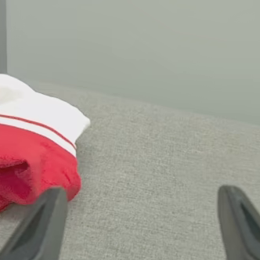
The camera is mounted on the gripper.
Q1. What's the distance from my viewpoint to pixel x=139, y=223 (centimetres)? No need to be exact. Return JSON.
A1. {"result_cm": 27}

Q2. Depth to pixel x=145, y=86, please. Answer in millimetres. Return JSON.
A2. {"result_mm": 729}

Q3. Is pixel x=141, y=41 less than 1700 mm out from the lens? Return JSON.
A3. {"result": true}

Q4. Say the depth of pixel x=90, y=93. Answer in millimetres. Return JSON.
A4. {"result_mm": 478}

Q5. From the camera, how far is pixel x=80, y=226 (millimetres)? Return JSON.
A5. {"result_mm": 257}

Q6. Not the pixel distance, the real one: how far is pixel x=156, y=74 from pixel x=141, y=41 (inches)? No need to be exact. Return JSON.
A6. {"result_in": 3}

